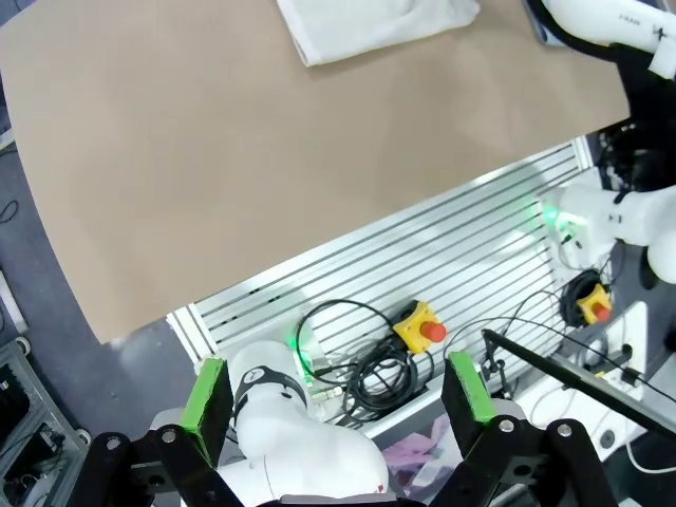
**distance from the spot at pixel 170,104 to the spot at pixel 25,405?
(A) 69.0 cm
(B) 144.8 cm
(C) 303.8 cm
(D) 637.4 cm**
(B)

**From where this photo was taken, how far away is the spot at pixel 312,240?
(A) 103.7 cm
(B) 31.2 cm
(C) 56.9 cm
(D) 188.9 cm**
(C)

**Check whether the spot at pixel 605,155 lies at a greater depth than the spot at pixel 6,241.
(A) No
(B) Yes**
(B)

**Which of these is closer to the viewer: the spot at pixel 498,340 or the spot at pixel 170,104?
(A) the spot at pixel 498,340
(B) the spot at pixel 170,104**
(B)

